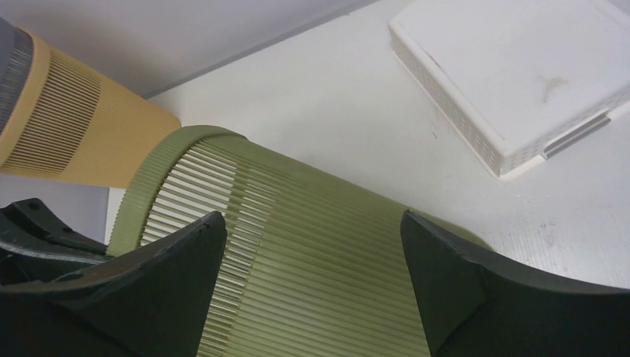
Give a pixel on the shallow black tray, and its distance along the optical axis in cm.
Not found

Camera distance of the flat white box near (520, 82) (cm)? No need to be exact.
40 centimetres

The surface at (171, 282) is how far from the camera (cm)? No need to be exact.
9 centimetres

